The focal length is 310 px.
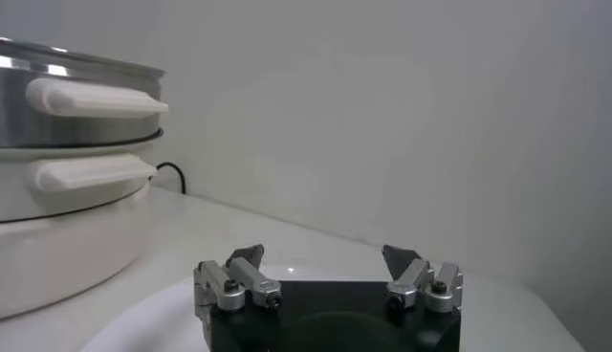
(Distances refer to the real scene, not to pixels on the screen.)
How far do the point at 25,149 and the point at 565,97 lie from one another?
583 millimetres

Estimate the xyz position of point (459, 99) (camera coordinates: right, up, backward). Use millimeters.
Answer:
(216, 111, -449)

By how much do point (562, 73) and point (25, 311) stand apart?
649 millimetres

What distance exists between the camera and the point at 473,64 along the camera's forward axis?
435mm

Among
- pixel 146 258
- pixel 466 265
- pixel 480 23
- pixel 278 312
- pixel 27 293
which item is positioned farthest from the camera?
pixel 466 265

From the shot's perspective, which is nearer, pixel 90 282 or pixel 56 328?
pixel 56 328

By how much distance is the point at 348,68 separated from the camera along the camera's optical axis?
48.2cm

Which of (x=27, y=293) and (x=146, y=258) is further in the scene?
(x=146, y=258)

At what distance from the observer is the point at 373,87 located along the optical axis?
0.478m

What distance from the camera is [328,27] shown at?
47.9 centimetres

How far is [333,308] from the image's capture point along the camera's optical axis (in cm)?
14.5

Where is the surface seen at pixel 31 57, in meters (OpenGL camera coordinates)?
(-0.192, 0.082, -0.215)

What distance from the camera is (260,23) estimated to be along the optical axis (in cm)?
50.8

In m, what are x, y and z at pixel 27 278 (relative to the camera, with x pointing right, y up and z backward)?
(-0.227, -0.081, -0.249)

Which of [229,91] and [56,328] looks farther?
[229,91]

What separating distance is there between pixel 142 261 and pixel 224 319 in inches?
11.39

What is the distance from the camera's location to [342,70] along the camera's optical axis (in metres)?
0.486

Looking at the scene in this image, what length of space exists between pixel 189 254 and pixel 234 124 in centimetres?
24.5

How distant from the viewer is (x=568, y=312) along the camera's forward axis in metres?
0.470

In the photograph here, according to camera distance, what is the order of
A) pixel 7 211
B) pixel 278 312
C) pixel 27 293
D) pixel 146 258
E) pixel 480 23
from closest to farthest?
pixel 278 312 < pixel 7 211 < pixel 27 293 < pixel 146 258 < pixel 480 23

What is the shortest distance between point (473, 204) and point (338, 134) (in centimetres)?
23.3

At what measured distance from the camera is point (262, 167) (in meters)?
0.556

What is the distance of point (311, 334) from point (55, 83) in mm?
239
